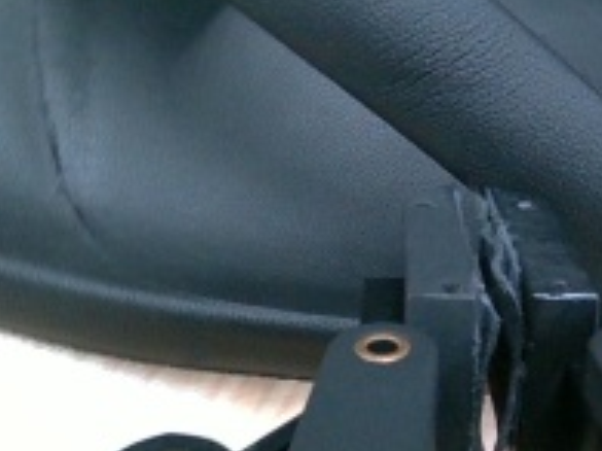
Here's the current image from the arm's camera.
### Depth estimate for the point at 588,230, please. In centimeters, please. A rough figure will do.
It's about 9 centimeters away.

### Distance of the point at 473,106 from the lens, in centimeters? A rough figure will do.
I'd estimate 9 centimeters.

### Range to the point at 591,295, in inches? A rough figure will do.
It's about 3 inches away.

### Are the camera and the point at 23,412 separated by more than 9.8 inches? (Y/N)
N.

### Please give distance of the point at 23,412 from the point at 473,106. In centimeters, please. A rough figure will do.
Looks like 9 centimeters.

